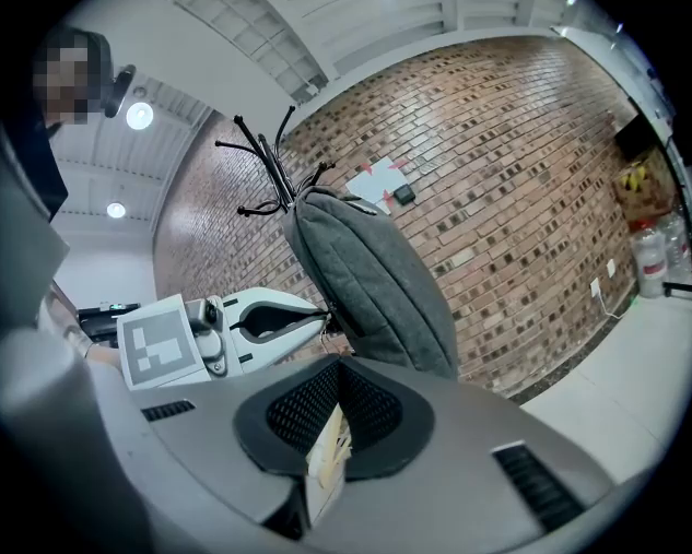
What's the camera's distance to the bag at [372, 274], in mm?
197 millimetres
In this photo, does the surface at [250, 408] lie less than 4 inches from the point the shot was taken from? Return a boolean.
True
